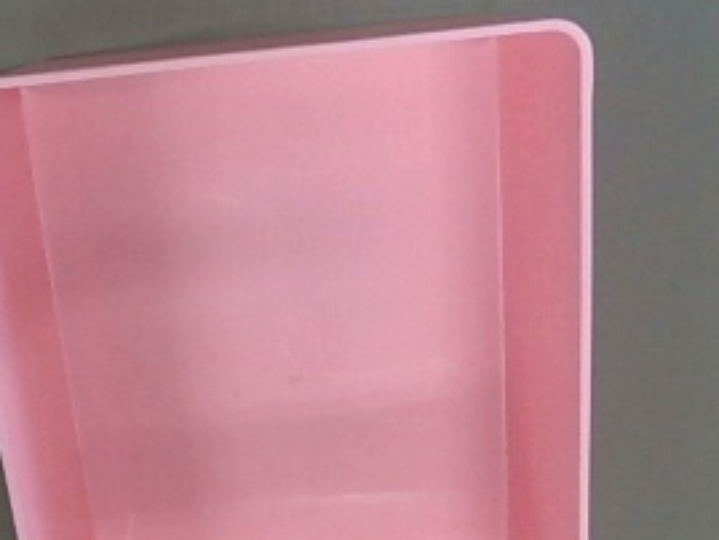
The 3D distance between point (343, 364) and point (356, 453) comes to 5 cm.
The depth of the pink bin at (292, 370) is 52 cm.
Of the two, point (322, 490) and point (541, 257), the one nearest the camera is point (541, 257).
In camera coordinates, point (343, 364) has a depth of 52 cm.
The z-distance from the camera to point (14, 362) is 43 cm.
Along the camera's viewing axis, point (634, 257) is 52 cm out.
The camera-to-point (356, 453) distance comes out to 54 cm.
